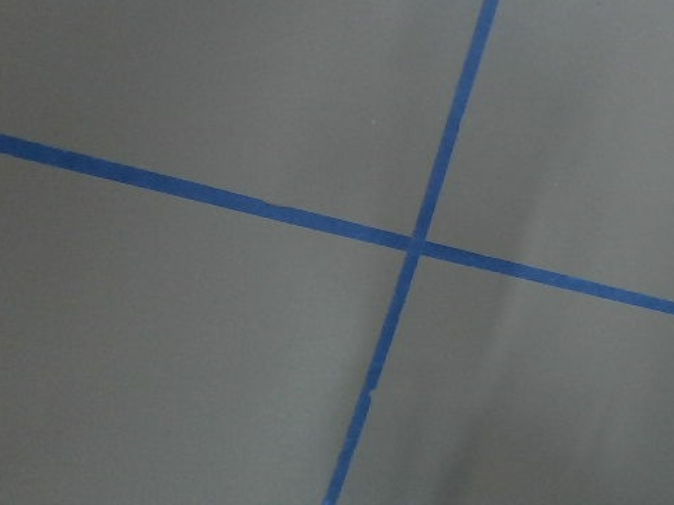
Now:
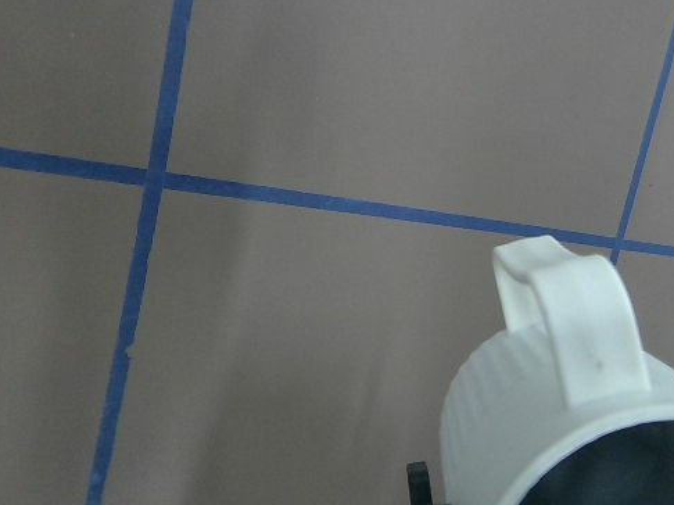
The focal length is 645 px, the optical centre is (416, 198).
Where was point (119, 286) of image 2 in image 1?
[374, 336]
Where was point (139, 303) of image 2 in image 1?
[387, 352]
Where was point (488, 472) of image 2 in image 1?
out of view
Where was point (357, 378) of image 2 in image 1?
[555, 446]
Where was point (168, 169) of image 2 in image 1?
[427, 239]
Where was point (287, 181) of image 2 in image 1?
[521, 256]
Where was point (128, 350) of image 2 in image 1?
[371, 393]
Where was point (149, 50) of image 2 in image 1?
[428, 136]
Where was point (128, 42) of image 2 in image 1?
[413, 128]
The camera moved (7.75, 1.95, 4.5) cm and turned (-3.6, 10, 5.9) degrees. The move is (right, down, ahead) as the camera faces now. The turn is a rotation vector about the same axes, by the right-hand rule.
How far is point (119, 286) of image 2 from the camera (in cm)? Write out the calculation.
Same point in image 1: (374, 336)
Lens distortion: small
With the camera's turn undone = (374, 336) rotated by (3.6, -10, -5.9) degrees = (273, 306)
Shift in x = 273 − 119 = 154 px
Pixels from centre = 273 − 416 = -143 px
Depth = (focal length × move right − pixels from centre × move ahead) / shift = (645 × 7.75 − (-143) × 4.5) / 154 = (4998.75 − (-643.5)) / 154 = 5642.25 / 154 = 36.6 cm
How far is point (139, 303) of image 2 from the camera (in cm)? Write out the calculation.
Same point in image 1: (387, 352)
Lens distortion: small
With the camera's turn undone = (387, 352) rotated by (3.6, -10, -5.9) degrees = (288, 321)
Shift in x = 288 − 139 = 149 px
Pixels from centre = 288 − 416 = -128 px
Depth = (focal length × move right − pixels from centre × move ahead) / shift = (645 × 7.75 − (-128) × 4.5) / 149 = (4998.75 − (-576)) / 149 = 5574.75 / 149 = 37.4 cm
